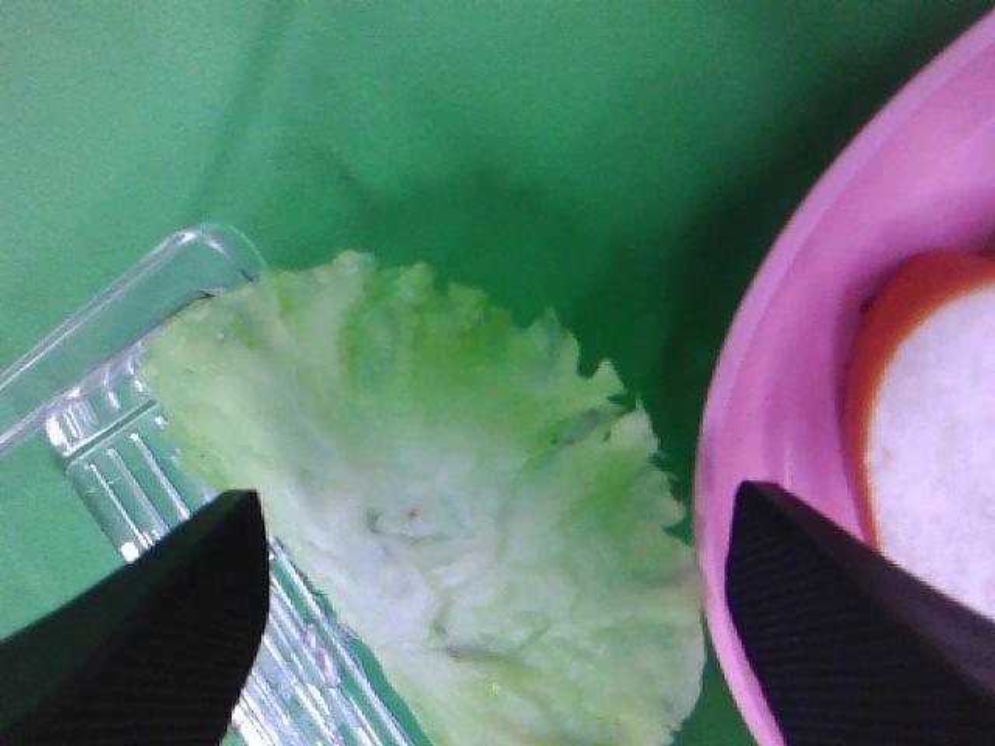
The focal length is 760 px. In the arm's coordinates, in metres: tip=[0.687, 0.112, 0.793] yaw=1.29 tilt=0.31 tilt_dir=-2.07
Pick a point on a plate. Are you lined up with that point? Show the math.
Plate: at (784, 389)
Spot straight below the gripper: (509, 512)
Error right in the image ≈ 0.043 m
Error up in the image ≈ 0.018 m
Image right, in the arm's axes = (cos(yaw), sin(yaw)) = (cos(1.29), sin(1.29)) = (0.277, 0.961)
Image up, in the arm's axes = (-sin(yaw), cos(yaw)) = (-0.961, 0.277)
Move = error right · image right + error up · image up = 0.043 · (0.277, 0.961) + 0.018 · (-0.961, 0.277) = (-0.005, 0.046) m
Target = tip + move = (0.687, 0.112) + (-0.005, 0.046) = (0.682, 0.158) m
Distance to move = √((-0.005)² + 0.046²) = 0.046 m
Lined up (within 0.02 m)? 0.046 ≥ 0.02, so no
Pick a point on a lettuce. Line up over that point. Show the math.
Lettuce: at (453, 512)
Spot straight below the gripper: (509, 512)
Error right in the image ≈ -0.009 m
Error up in the image ≈ -0.001 m
Image right, in the arm's axes = (cos(yaw), sin(yaw)) = (cos(1.29), sin(1.29)) = (0.277, 0.961)
Image up, in the arm's axes = (-sin(yaw), cos(yaw)) = (-0.961, 0.277)
Move = error right · image right + error up · image up = -0.009 · (0.277, 0.961) + (-0.001) · (-0.961, 0.277) = (-0.002, -0.009) m
Target = tip + move = (0.687, 0.112) + (-0.002, -0.009) = (0.685, 0.103) m
Distance to move = √((-0.002)² + (-0.009)²) = 0.009 m
Already lined up (within 0.02 m)? 0.009 < 0.02, so yes
